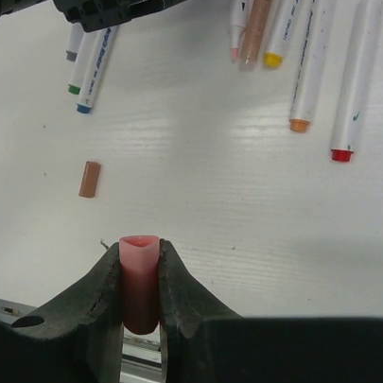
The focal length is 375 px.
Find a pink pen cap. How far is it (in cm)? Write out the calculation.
Location: (141, 281)
Edge pixels: (140, 236), (140, 334)
Span in the image = 334 − 236 = 98 px
Actual span ≈ 3.3 cm
Distance = focal length × actual span ÷ span in the image = 375 × 3.3 ÷ 98 = 12.6 cm
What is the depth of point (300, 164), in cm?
24.3
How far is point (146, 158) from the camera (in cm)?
30.0
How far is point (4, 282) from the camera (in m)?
0.398
